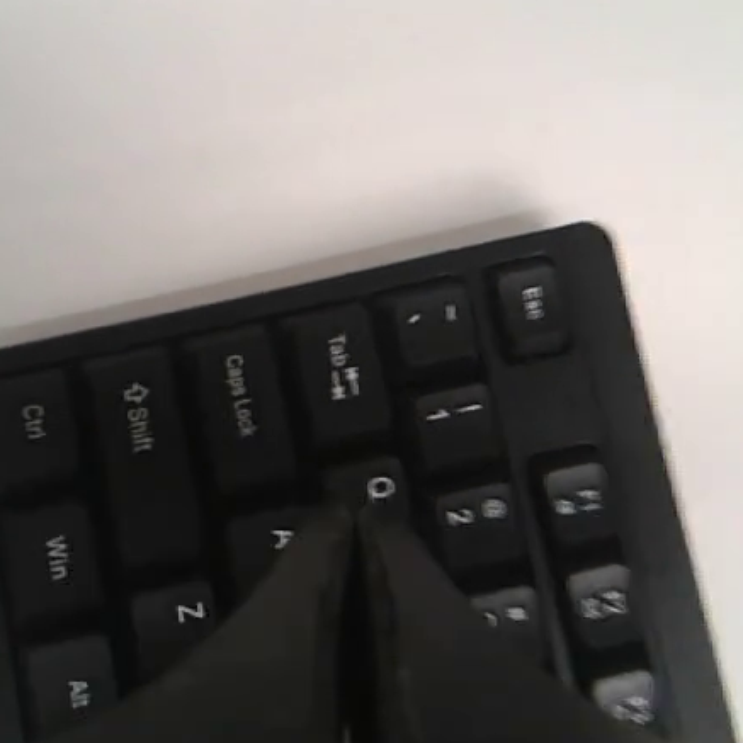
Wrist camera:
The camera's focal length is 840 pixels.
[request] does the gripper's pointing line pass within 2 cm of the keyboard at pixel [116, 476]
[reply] No
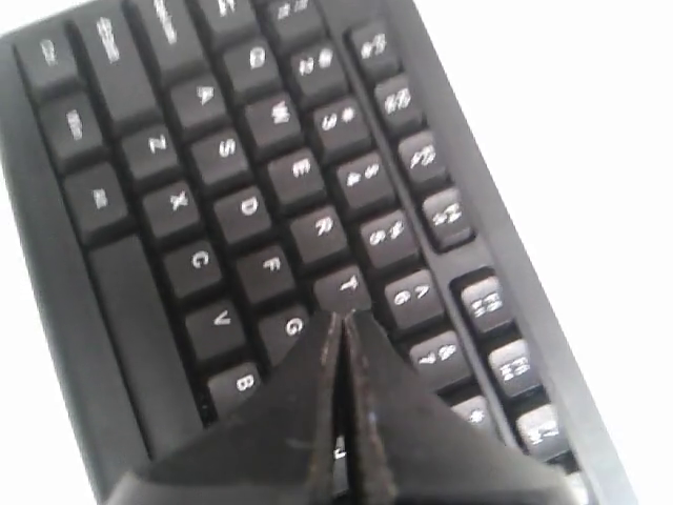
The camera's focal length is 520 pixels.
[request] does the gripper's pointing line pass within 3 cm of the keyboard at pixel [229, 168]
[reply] No
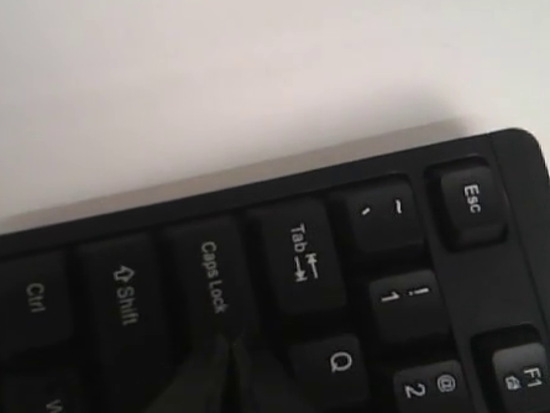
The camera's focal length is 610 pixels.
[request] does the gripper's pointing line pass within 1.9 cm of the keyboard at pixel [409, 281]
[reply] No
